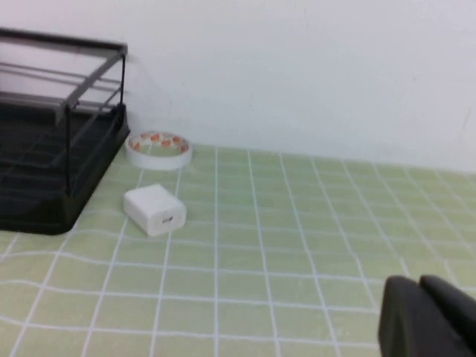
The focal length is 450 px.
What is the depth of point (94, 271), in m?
0.396
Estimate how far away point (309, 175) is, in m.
0.618
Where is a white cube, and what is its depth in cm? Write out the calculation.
Position in the image: (151, 206)
Endpoints: (133, 189), (176, 228)
Size in pixels = √((176 − 133)² + (228 − 189)²) = 58 px
Physical size ≈ 6.0 cm
Depth = focal length × physical size ÷ size in pixels = 450 × 6.0 ÷ 58 = 46.6 cm
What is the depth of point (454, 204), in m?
0.599
